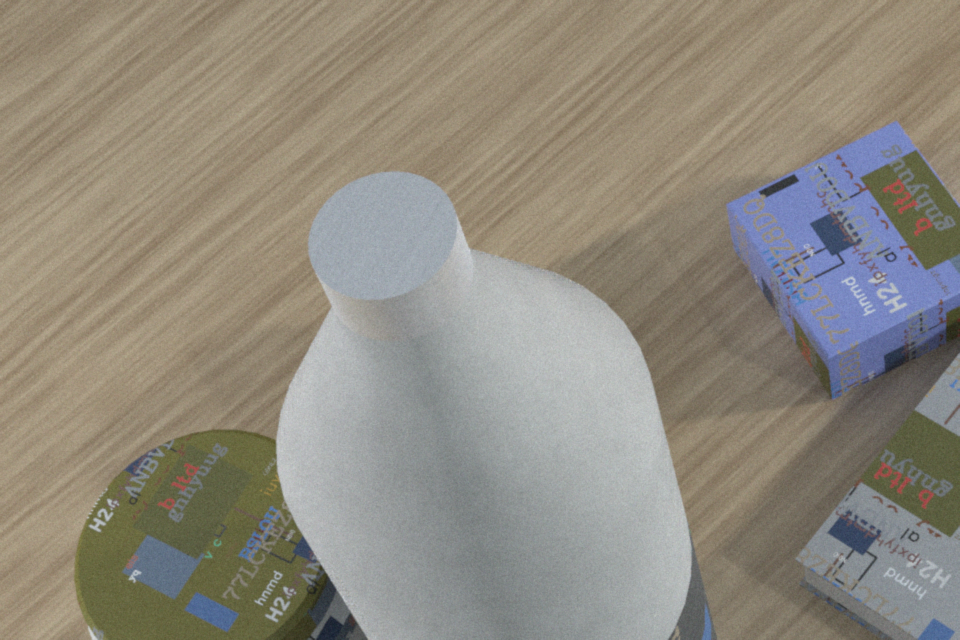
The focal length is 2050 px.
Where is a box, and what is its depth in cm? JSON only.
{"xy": [856, 257], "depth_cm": 70.5}
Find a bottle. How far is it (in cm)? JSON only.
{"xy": [478, 441], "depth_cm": 42.4}
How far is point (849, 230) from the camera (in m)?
0.711
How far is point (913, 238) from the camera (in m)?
0.704
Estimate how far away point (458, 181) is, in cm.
79.3
